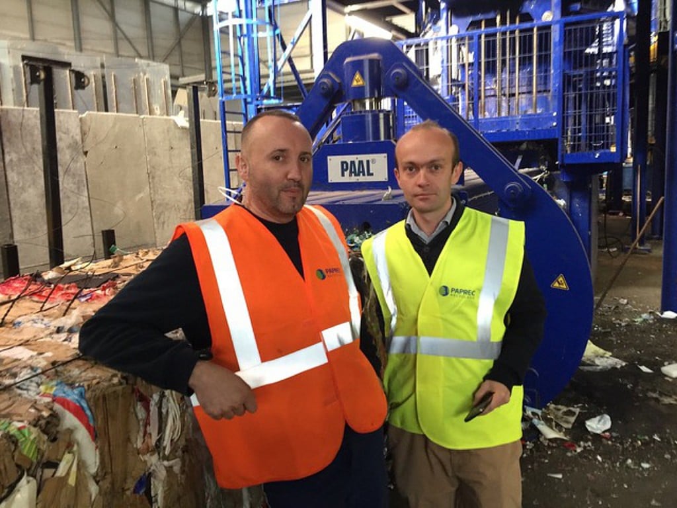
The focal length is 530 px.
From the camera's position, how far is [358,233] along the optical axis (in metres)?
3.44

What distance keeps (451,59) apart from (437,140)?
5860 millimetres

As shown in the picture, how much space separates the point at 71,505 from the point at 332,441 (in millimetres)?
736

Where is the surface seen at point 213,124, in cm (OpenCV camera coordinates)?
(-268, -278, 1142)

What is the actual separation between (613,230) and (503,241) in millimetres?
11436

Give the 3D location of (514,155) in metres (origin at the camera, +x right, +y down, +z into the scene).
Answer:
(2.46, -1.37, 7.46)

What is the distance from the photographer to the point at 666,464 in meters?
3.14

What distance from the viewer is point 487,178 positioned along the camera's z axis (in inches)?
117

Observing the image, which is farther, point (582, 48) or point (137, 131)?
point (137, 131)

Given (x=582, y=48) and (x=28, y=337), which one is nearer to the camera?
(x=28, y=337)

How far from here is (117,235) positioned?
930cm

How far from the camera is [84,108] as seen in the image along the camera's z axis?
11406 millimetres

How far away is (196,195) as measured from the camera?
772cm

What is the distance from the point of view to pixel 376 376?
1.78 metres

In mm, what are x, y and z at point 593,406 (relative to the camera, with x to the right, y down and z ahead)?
(1832, 1095, 3832)

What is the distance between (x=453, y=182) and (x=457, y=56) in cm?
588

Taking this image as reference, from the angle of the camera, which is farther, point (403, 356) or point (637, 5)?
point (637, 5)

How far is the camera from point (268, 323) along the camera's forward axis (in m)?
1.48

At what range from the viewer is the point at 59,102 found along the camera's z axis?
35.5ft

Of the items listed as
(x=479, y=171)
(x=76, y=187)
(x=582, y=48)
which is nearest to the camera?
(x=479, y=171)

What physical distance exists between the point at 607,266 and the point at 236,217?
8.28 m

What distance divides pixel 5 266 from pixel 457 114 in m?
3.09

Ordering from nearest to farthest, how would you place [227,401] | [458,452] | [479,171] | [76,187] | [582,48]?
1. [227,401]
2. [458,452]
3. [479,171]
4. [582,48]
5. [76,187]
